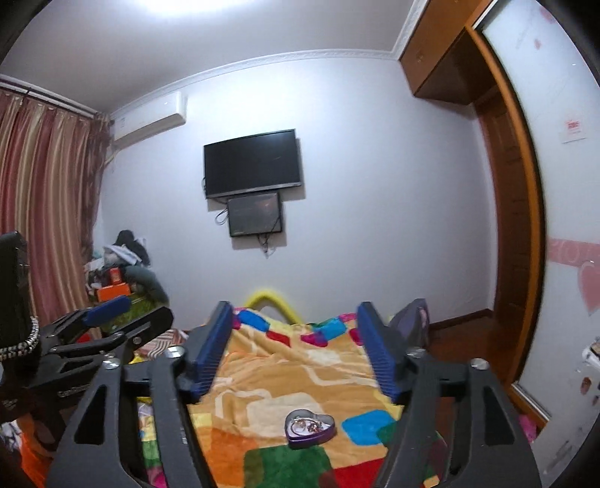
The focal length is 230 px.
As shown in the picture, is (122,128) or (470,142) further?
(122,128)

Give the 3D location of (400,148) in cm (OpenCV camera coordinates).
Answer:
(84.9, -78.0, 155.4)

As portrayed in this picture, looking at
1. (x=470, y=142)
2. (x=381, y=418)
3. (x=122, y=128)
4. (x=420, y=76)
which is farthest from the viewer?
(x=122, y=128)

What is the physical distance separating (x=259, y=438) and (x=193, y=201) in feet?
5.69

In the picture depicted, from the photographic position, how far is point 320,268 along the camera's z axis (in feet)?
5.54

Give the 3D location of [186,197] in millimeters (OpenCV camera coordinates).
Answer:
(-866, -413, 1728)

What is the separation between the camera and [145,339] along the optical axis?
0.12 metres

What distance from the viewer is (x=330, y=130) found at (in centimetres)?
159.1

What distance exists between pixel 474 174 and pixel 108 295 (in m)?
3.16

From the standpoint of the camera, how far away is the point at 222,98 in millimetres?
1632

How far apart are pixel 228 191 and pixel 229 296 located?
2.658 feet

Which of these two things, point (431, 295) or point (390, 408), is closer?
point (390, 408)

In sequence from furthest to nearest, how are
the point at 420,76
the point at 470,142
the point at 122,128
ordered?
the point at 122,128 → the point at 470,142 → the point at 420,76

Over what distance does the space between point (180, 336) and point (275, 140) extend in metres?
1.45

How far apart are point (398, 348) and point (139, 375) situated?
11.2cm

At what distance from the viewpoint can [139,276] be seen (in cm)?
157.3

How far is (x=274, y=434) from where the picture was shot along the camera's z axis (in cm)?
35.9

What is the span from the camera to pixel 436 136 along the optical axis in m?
1.51

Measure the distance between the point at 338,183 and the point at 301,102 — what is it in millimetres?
732

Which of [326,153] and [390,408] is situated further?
[326,153]

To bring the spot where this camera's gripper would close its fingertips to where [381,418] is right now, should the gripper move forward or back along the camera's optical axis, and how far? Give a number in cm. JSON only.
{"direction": "forward", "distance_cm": 22.9}

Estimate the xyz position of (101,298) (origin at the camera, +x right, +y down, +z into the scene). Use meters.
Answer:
(-1.434, 0.381, 1.273)

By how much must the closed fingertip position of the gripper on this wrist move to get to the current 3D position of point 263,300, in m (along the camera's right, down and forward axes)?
(-0.218, 0.356, 1.584)

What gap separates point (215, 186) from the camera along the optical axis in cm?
162.5

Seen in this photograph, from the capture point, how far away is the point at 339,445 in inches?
12.00

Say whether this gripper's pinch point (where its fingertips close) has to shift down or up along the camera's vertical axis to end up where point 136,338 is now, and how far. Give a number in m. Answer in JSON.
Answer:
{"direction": "down", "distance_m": 0.021}

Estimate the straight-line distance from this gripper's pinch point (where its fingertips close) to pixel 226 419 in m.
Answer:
0.45
